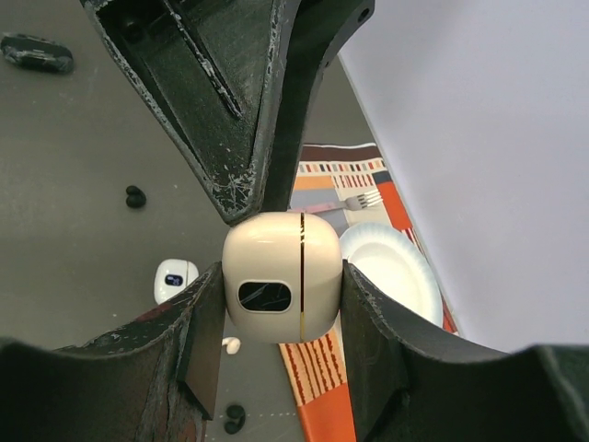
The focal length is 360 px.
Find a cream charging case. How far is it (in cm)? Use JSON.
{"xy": [281, 261], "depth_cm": 12.2}
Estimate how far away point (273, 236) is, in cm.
12.3
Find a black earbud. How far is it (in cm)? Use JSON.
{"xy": [236, 413], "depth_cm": 37.0}
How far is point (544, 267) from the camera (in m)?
0.531
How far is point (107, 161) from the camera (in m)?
0.417
